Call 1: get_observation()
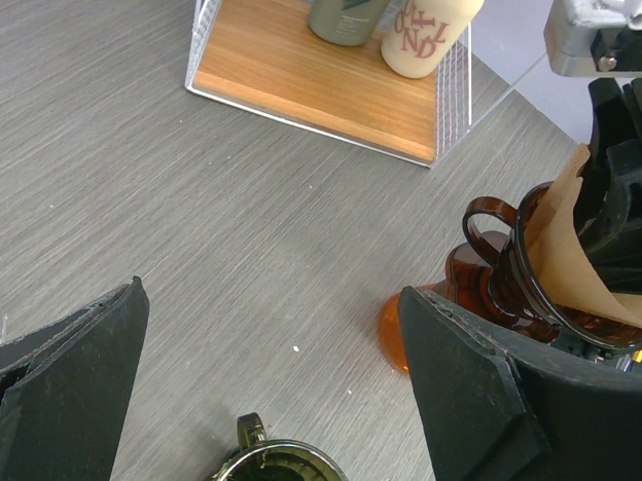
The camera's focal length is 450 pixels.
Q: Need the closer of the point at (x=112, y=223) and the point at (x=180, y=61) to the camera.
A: The point at (x=112, y=223)
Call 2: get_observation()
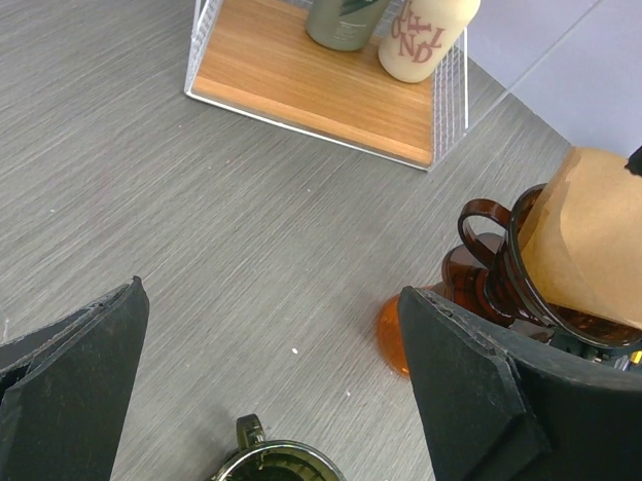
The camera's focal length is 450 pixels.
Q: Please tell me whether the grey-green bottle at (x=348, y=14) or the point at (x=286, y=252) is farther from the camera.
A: The grey-green bottle at (x=348, y=14)
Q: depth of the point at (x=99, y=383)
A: About 10.5 cm
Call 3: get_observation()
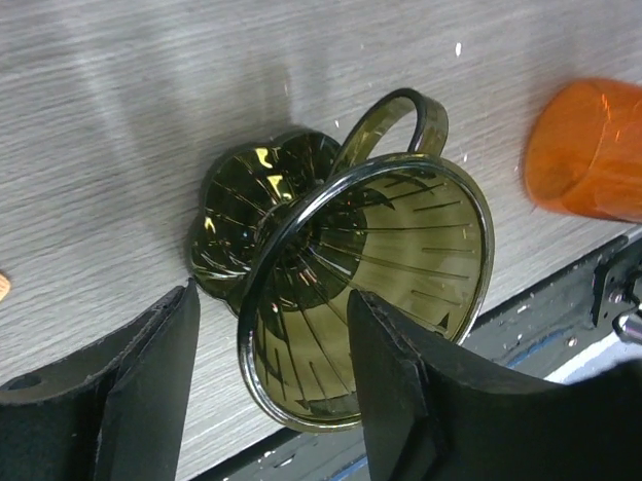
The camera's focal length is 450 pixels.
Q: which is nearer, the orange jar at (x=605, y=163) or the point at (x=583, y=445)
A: The point at (x=583, y=445)
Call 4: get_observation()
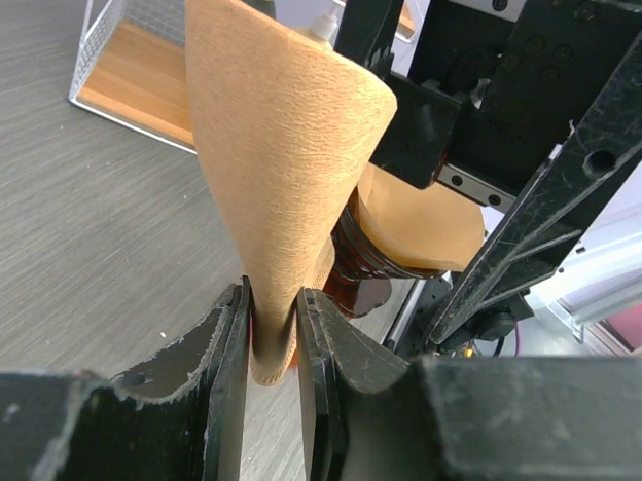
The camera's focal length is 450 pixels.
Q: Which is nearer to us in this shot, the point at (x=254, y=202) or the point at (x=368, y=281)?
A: The point at (x=254, y=202)
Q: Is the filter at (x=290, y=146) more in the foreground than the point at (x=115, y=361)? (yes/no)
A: Yes
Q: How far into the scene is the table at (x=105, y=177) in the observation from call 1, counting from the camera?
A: About 40.5 cm
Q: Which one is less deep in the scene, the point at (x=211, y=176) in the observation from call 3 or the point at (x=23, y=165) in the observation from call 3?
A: The point at (x=23, y=165) in the observation from call 3
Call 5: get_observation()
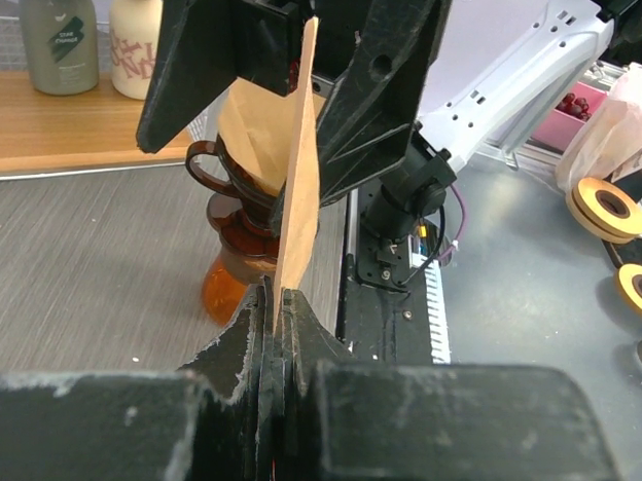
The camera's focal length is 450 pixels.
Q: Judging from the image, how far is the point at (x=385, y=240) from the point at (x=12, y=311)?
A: About 42.6 cm
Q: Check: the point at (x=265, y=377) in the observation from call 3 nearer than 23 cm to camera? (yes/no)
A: Yes
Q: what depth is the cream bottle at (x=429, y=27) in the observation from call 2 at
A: About 51.4 cm
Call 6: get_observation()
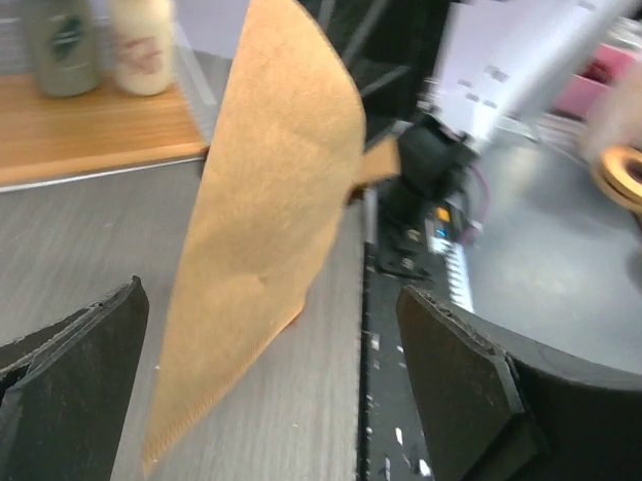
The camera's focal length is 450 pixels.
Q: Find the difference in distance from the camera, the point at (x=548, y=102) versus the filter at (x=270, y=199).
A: About 68.3 cm
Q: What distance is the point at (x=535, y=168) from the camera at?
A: About 74.6 cm
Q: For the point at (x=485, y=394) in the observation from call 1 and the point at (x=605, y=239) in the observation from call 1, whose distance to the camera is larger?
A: The point at (x=605, y=239) in the observation from call 1
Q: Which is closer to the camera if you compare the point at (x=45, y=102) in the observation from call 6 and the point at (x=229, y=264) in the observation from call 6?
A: The point at (x=229, y=264) in the observation from call 6
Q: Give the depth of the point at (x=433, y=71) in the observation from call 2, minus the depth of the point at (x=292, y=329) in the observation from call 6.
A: 12.7 cm
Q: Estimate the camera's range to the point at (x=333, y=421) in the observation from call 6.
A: About 41.6 cm
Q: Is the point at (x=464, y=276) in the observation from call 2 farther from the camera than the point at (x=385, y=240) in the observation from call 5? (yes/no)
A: No
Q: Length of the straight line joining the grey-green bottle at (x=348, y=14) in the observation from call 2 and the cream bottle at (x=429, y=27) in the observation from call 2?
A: About 9.3 cm
